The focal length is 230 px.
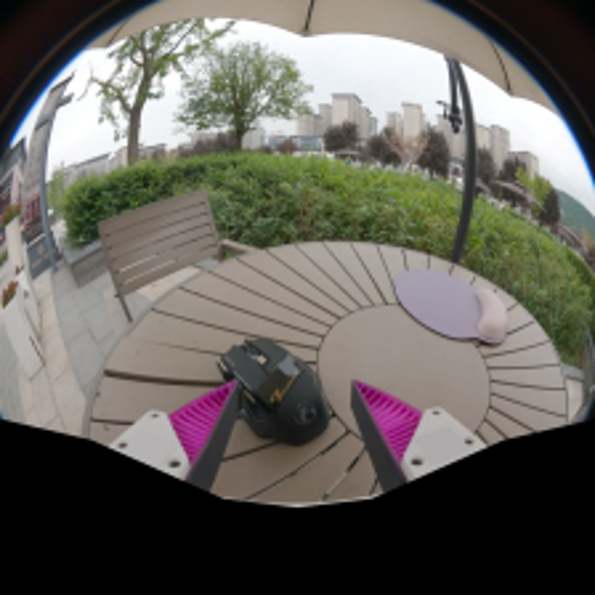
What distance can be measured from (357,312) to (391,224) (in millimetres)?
1400

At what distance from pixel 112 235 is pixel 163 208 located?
9.04 inches

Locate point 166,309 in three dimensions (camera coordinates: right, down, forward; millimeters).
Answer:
(-210, 20, 329)

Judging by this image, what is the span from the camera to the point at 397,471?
6.1 cm

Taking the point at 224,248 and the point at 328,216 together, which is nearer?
the point at 224,248

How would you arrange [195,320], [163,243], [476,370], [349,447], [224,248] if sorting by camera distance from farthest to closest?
1. [224,248]
2. [163,243]
3. [195,320]
4. [476,370]
5. [349,447]

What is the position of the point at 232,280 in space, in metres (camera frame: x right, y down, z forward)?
(-0.119, -0.030, 0.410)

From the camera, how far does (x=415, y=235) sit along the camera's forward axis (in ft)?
4.661

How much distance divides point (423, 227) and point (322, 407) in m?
1.572

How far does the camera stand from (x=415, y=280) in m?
0.421

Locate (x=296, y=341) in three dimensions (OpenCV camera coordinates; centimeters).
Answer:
(-0.2, 5.5, 28.5)

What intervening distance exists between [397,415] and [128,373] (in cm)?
28.3

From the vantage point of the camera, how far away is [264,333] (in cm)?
29.6

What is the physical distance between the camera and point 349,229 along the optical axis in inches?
68.44

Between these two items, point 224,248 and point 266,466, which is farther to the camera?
point 224,248

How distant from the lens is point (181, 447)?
71 mm

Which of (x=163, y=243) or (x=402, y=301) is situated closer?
(x=402, y=301)

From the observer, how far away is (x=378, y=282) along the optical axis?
412 millimetres

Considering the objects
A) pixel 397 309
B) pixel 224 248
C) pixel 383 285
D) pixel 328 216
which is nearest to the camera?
pixel 397 309

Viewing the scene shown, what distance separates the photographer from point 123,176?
6.569 ft

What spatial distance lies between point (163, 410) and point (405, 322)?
1.086 ft

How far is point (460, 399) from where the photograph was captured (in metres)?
0.195

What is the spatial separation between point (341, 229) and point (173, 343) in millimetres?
1702
